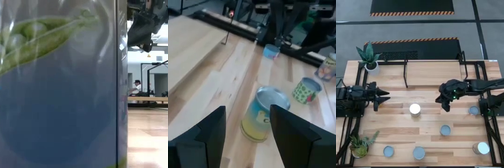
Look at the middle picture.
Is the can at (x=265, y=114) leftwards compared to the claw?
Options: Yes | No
No
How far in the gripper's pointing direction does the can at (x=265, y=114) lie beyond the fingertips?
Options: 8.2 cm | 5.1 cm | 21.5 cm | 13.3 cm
13.3 cm
